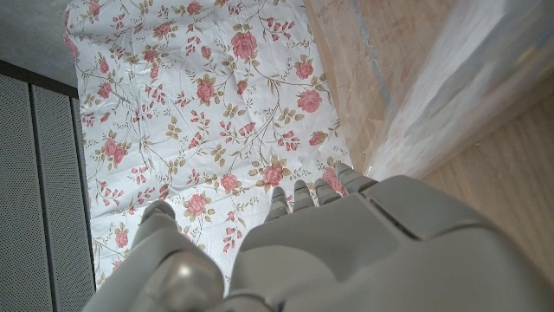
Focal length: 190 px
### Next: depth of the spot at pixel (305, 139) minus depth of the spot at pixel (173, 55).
Approximately -124 millimeters.

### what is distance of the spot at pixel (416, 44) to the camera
Approximately 168 millimeters.

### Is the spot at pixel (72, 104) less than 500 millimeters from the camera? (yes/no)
No.

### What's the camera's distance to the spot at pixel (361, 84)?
Approximately 300 millimeters.

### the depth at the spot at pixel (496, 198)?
Approximately 135 millimeters.

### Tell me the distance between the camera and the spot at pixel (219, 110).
Approximately 612 millimeters.

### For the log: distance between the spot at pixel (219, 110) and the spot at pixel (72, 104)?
Approximately 1379 millimeters.

